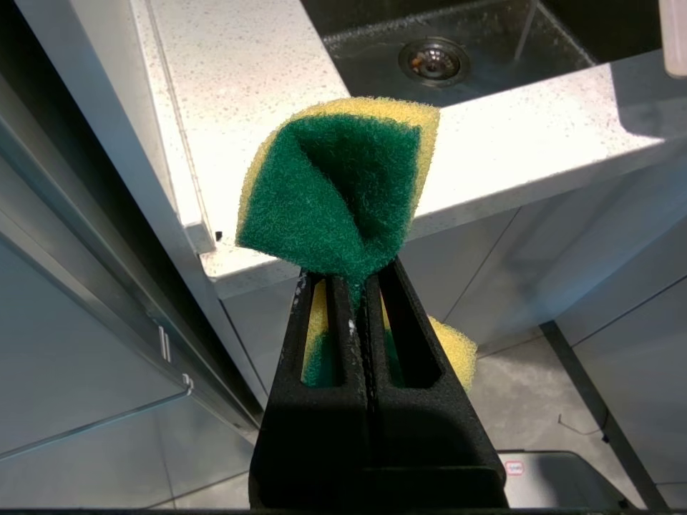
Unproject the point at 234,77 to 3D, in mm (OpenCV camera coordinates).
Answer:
(-101, -166, 423)

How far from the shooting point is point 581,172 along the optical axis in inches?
16.07

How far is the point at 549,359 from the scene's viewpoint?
1.230 metres

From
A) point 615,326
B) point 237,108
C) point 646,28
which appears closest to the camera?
point 237,108

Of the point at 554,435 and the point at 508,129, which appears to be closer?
the point at 508,129

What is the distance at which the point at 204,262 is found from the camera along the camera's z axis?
34.5cm

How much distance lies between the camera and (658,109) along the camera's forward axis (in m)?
0.435

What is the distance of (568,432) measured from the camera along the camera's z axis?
1148 mm

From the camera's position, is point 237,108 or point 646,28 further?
point 646,28

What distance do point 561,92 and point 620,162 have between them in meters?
0.081

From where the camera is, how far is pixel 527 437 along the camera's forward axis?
1138mm

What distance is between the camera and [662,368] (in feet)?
2.967

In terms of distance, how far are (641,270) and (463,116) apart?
0.622 m

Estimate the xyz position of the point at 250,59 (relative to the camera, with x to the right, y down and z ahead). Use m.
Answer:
(-0.089, -0.186, 0.435)

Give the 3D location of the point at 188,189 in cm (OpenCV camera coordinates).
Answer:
(-11.3, -5.0, 33.2)

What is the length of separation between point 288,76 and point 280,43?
0.147 feet

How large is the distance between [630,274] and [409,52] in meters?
0.562

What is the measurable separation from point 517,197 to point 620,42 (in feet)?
1.740

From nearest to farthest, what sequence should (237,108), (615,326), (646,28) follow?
1. (237,108)
2. (646,28)
3. (615,326)

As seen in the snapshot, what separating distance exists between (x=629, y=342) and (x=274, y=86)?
0.880 meters

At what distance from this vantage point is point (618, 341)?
3.204ft

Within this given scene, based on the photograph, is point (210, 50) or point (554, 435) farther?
point (554, 435)

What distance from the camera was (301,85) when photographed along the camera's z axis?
423 millimetres
